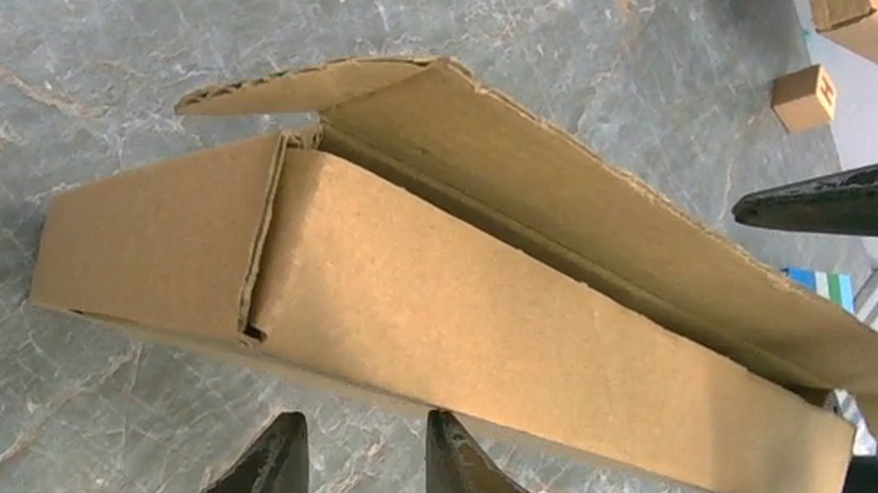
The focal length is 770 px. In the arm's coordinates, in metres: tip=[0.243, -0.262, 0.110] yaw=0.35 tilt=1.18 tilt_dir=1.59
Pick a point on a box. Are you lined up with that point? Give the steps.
Box: pixel (407, 253)
Where the gripper would land, going straight down: (156, 446)
Gap right in the picture ≈ -0.015 m (measured parallel to the ground, though from here the point appears right of the landing spot)
Gap up in the picture ≈ 0.025 m
Picture right, in the arm's axes = (cos(yaw), sin(yaw)) = (cos(0.35), sin(0.35)) = (0.939, 0.343)
Picture up, in the arm's axes = (-sin(yaw), cos(yaw)) = (-0.343, 0.939)
Move = gap right · picture right + gap up · picture up = -0.015 · (0.939, 0.343) + 0.025 · (-0.343, 0.939) = (-0.023, 0.018) m
New position = tip + move = (0.243, -0.262) + (-0.023, 0.018) = (0.220, -0.244) m
Length of the move = √((-0.023)² + 0.018²) = 0.029 m
Lined up (within 0.02 m)? 0.029 ≥ 0.02, so no
